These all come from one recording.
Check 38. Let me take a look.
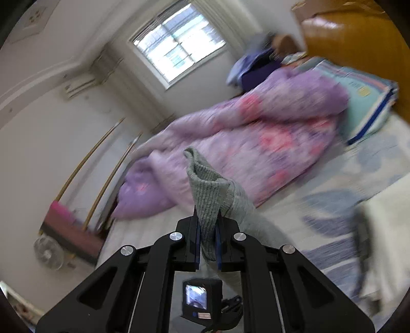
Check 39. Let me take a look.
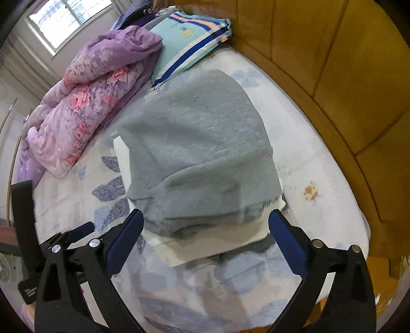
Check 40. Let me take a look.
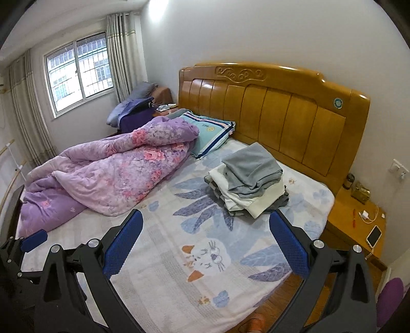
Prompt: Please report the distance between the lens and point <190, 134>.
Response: Estimated at 1.0 metres.

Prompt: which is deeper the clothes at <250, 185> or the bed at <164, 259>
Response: The clothes, it's more distant.

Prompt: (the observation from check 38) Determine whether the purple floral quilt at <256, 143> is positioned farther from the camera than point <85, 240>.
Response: no

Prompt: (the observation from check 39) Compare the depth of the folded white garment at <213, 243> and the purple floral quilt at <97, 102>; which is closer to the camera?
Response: The folded white garment sits closer.

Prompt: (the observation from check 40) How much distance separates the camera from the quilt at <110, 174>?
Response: 0.8 metres from the camera.

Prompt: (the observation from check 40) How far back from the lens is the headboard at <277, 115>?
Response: Maybe 0.8 metres.

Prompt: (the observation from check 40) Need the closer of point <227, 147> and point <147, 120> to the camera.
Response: It's point <227, 147>.

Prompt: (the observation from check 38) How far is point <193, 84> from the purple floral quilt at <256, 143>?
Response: Just about 2.5 metres.

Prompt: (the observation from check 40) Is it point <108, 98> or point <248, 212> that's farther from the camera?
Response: Point <108, 98> is the more distant one.

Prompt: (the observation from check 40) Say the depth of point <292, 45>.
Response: Roughly 0.6 metres.

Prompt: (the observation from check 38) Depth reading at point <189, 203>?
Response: About 0.7 metres from the camera.

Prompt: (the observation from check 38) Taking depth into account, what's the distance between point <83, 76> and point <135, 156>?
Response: Roughly 2.5 metres.

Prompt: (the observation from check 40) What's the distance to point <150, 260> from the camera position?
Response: 0.5 metres from the camera.

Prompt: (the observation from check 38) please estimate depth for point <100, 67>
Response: 2.2 metres.

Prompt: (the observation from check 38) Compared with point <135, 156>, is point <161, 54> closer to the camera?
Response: no

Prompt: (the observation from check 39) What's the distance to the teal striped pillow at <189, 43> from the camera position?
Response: About 0.5 metres from the camera.

